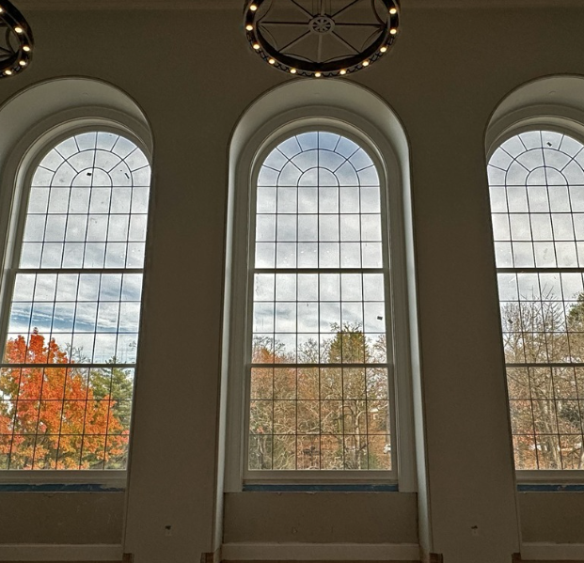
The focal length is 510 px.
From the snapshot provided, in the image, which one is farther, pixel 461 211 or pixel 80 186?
pixel 80 186

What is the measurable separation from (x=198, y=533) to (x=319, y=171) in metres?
4.59

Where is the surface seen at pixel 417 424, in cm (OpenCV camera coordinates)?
(135, 155, 541)

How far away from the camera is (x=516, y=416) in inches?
226

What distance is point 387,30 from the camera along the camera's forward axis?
4072mm

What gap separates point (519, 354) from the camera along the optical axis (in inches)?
236

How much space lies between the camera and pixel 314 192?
687 centimetres

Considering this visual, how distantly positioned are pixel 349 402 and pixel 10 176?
5.14 metres

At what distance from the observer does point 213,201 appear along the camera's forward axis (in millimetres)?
6035

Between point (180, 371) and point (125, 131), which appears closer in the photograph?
point (180, 371)

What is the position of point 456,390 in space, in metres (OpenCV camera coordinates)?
(1.71, 1.14, 5.20)

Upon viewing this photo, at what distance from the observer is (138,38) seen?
6.74 meters

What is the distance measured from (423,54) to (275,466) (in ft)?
17.4

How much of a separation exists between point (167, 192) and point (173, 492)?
330cm

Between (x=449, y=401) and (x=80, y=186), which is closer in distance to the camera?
(x=449, y=401)

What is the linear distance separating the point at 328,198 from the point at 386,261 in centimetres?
116

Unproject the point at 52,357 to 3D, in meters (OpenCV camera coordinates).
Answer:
(-2.85, 0.92, 6.25)

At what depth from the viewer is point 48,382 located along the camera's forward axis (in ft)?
20.2

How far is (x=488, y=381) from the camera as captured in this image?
521cm

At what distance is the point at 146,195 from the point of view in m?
6.87

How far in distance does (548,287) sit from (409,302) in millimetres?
1836
